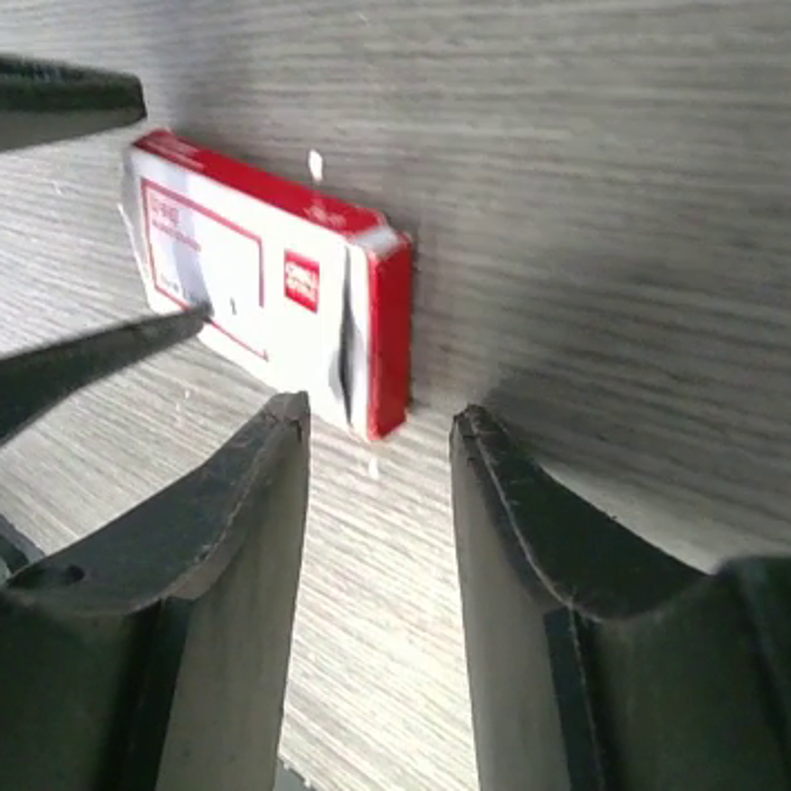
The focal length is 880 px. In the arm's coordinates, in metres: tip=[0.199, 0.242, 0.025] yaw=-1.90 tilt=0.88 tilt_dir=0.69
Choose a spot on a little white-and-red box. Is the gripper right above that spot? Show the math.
Little white-and-red box: pixel (298, 269)
Spot straight below the gripper: (393, 411)
Gap right in the picture ≈ -0.018 m
Gap up in the picture ≈ 0.022 m
Picture right, in the arm's axes = (cos(yaw), sin(yaw)) = (cos(-1.90), sin(-1.90)) = (-0.323, -0.946)
Picture up, in the arm's axes = (-sin(yaw), cos(yaw)) = (0.946, -0.323)
Move = gap right × picture right + gap up × picture up = -0.018 × (-0.323, -0.946) + 0.022 × (0.946, -0.323) = (0.027, 0.010) m
New position = tip + move = (0.199, 0.242) + (0.027, 0.010) = (0.226, 0.252) m
Length of the move = √(0.027² + 0.010²) = 0.029 m
Lined up (within 0.02 m)? 0.029 ≥ 0.02, so no
